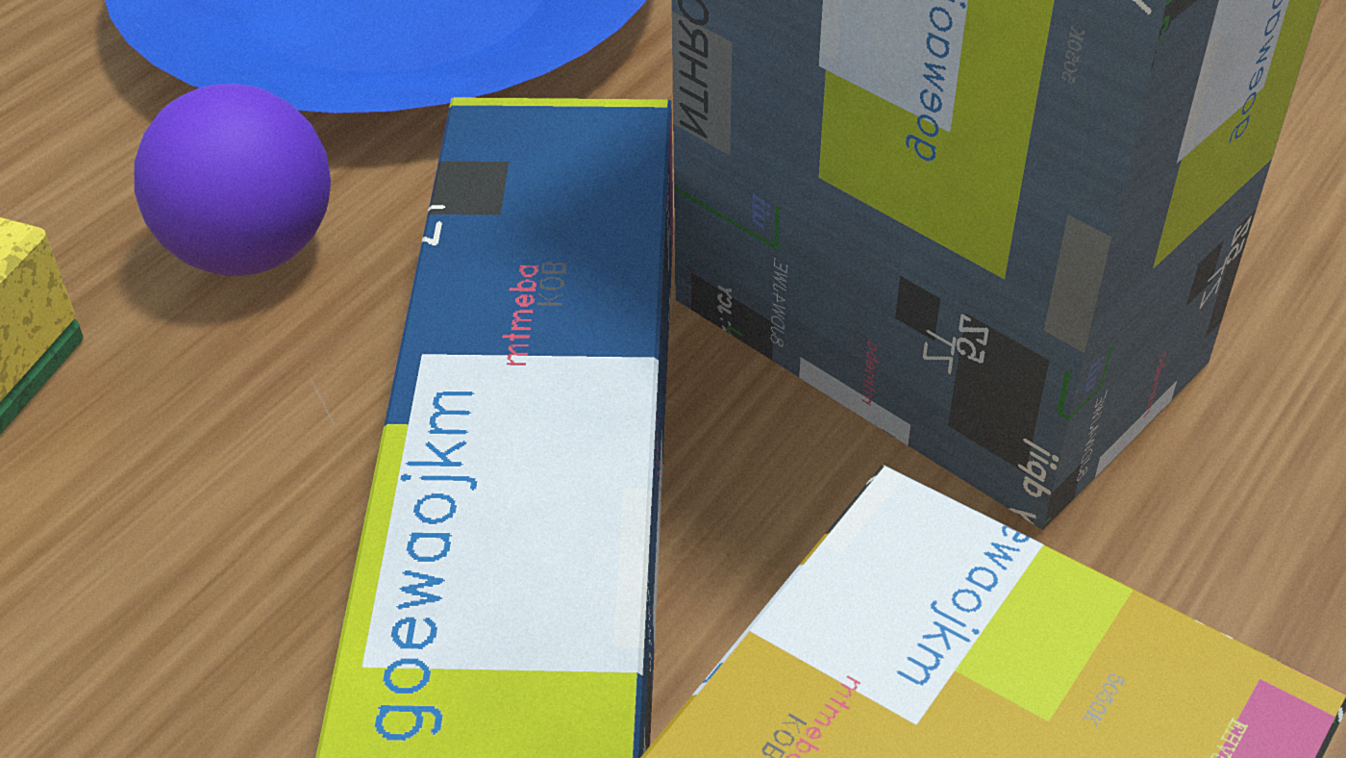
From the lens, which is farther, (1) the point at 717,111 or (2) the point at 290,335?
(2) the point at 290,335

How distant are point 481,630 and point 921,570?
79 mm

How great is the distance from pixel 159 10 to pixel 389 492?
21.6cm

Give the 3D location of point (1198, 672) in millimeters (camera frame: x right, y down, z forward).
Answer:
(69, 39, 219)

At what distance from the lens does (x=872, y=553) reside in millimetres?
234

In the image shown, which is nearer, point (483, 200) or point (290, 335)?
point (483, 200)

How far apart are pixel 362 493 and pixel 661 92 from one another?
153 mm

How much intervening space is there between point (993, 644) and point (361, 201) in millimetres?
239

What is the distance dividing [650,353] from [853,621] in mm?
104

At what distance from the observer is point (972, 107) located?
28.7cm

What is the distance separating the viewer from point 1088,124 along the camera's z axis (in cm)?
27.1

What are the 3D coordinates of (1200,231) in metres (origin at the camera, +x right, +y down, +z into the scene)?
(0.100, -0.028, 0.317)

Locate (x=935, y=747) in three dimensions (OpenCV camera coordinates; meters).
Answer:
(0.033, 0.047, 0.212)

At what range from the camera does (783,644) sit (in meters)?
0.22

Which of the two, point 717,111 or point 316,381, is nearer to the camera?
point 717,111

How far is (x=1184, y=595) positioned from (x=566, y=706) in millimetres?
134

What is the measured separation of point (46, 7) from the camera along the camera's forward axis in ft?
1.56

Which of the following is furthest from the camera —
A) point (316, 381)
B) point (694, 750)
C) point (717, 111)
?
point (316, 381)

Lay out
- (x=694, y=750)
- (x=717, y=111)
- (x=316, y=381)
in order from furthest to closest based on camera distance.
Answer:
(x=316, y=381), (x=717, y=111), (x=694, y=750)

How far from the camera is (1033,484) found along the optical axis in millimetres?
331

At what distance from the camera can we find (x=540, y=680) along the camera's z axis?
0.27 m

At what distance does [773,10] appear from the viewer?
309 millimetres

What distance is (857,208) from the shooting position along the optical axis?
0.32 m
